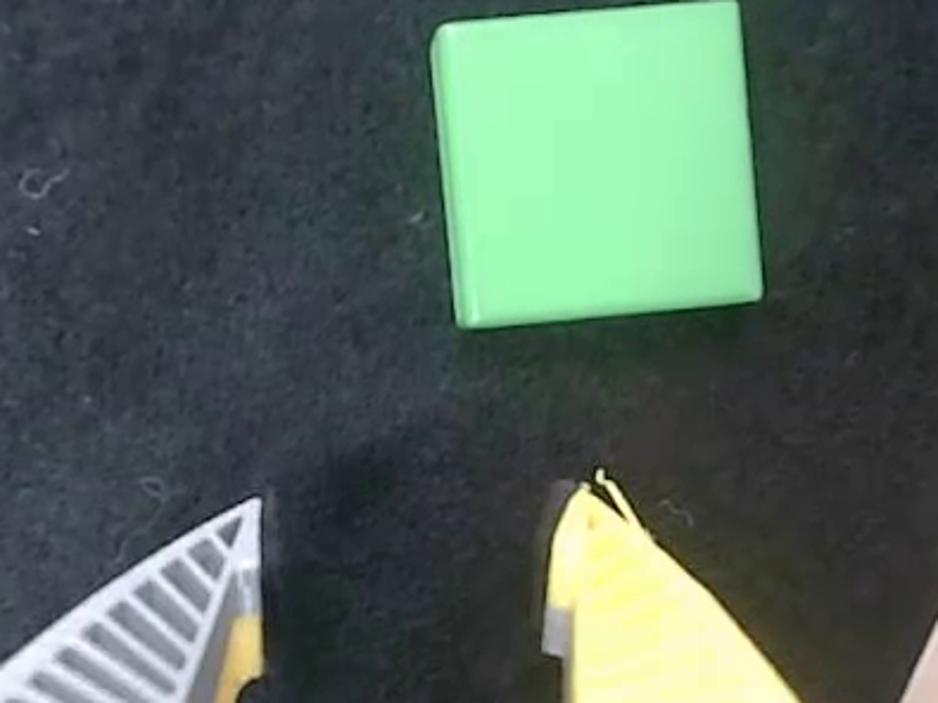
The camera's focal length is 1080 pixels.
> To pick up the green square near 592,157, how wide is it across?
A) 1.1 cm B) 1.9 cm C) 6.6 cm D) 3.6 cm
D
> camera to the green square near 592,157 distance pls
A) 3.4 cm B) 6.5 cm C) 12.4 cm D) 23.6 cm
C
